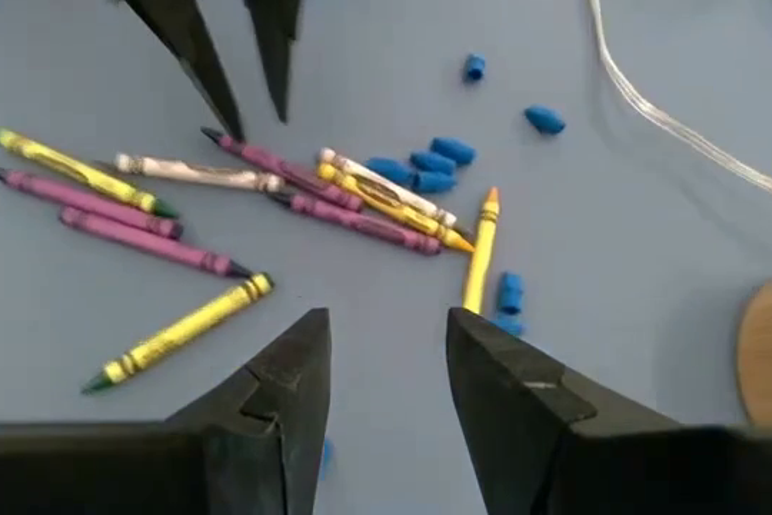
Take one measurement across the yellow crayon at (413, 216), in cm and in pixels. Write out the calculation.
True size ≈ 9.0 cm
Endpoints: (321, 164), (472, 249)
Apparent size = sqrt((472 - 321)^2 + (249 - 164)^2) = 173 px
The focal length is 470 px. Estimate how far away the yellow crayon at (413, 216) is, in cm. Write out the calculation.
Distance from the camera = focal length * true size / apparent size = 470 * 9.0 / 173 = 24.5 cm
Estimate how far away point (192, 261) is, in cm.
21.4
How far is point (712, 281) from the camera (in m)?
0.267
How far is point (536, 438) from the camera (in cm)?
6.8
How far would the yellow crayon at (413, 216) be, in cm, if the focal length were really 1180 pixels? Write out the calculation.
Distance from the camera = focal length * true size / apparent size = 1180 * 9.0 / 173 = 61.4 cm
